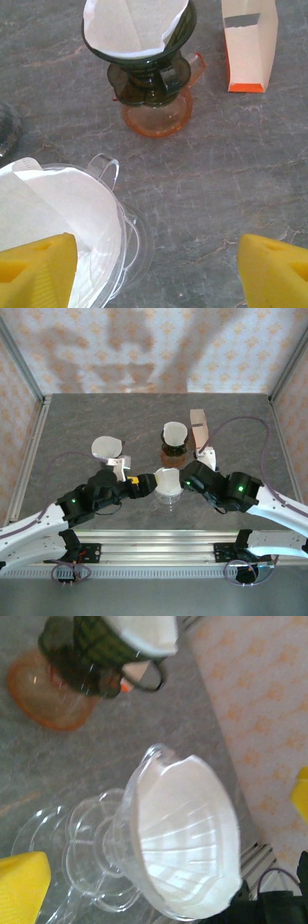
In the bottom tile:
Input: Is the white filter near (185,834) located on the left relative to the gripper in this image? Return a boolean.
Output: false
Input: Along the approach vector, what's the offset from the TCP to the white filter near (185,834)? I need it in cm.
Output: Approx. 9.3 cm.
